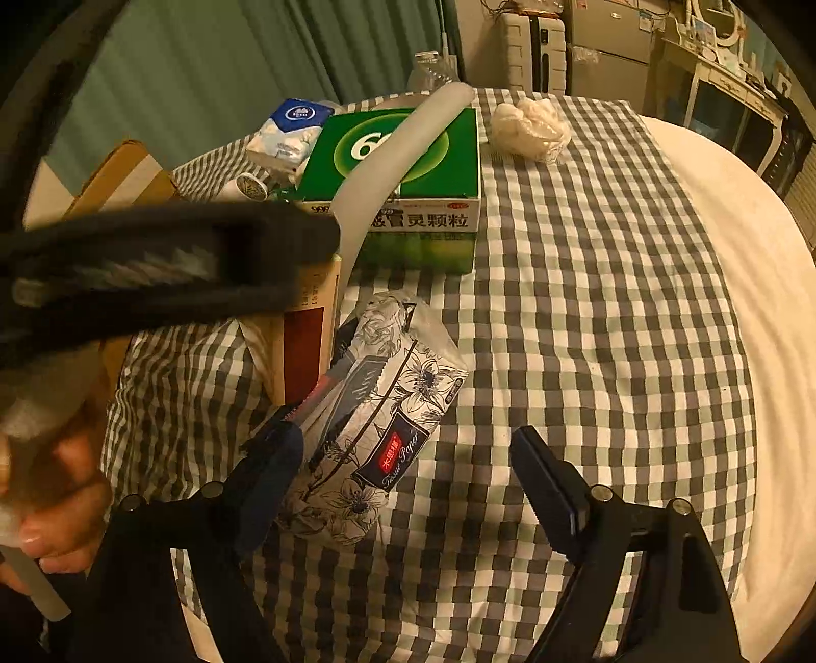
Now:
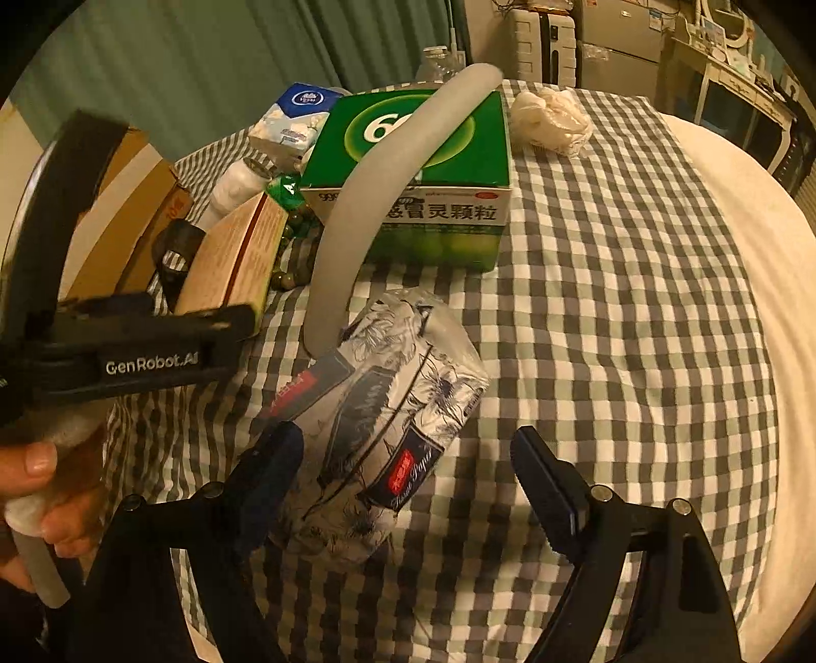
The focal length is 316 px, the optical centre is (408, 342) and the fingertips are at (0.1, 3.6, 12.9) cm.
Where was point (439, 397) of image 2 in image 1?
[423, 386]
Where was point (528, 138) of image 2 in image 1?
[507, 147]
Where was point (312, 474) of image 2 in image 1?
[310, 456]
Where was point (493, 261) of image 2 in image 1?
[471, 264]
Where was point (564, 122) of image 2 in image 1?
[541, 131]
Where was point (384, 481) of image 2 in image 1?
[375, 461]
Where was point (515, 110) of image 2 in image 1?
[495, 121]
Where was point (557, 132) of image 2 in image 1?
[535, 141]
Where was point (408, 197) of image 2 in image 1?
[389, 208]
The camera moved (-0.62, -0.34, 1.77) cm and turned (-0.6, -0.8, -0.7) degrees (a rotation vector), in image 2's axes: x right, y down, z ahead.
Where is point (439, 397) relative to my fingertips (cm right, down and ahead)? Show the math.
In image 1: (423, 386)
Lens distortion: small
Corrected for the turn = (423, 386) rotated by (0.6, 0.8, 0.7) degrees = (427, 383)
Disparity in y = 383 − 397 = -14 px
Pixels from centre = 383 − 342 = 41 px
Depth = (focal length × move down − pixels from centre × move ahead) ÷ disparity = (316 × (-0.34) − 41 × 1.77) ÷ (-14) = (-107.44 − 72.57) ÷ (-14) = -180.01 ÷ (-14) = 12.9 cm
Right of the camera = (x − centre x) × depth ÷ focal length = (439 − 408) × 12.9 ÷ 316 = 1.3 cm
Down from the camera = (y − centre y) × depth ÷ focal length = (397 − 342) × 12.9 ÷ 316 = 2.2 cm
Offset = (right, down, depth) − fingertips = (1.3, 2.2, 12.9) − (0.1, 3.6, 12.9) = (1.2, -1.4, 0.0) cm
Between the fingers? maybe
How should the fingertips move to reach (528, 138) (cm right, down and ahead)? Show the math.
In image 1: (507, 147)
Lens distortion: too large to triangulate
Estimated depth ≈ 19.1 cm
Right of the camera ≈ 9.1 cm
Down from the camera ≈ -15.5 cm
Offset = (right, down, depth) − fingertips = (9.1, -15.5, 19.1) − (0.1, 3.6, 12.9) = (9.0, -19.1, 6.2) cm
Between the fingers? no
